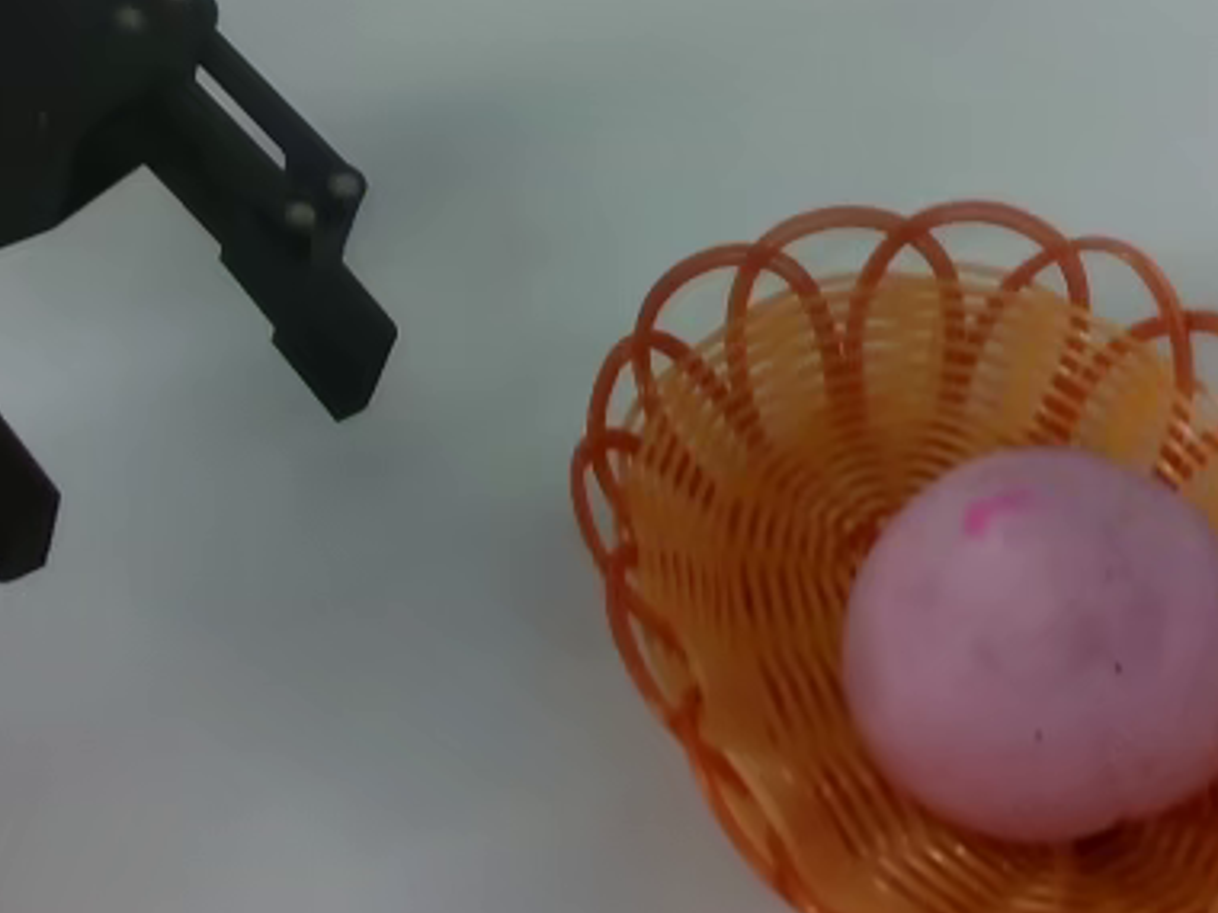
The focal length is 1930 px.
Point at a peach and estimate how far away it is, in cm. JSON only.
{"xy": [1052, 642], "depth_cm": 29.8}
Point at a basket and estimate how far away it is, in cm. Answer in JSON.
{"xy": [722, 475], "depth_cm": 37.8}
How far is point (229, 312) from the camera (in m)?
0.458
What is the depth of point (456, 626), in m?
0.383
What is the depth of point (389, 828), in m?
0.353
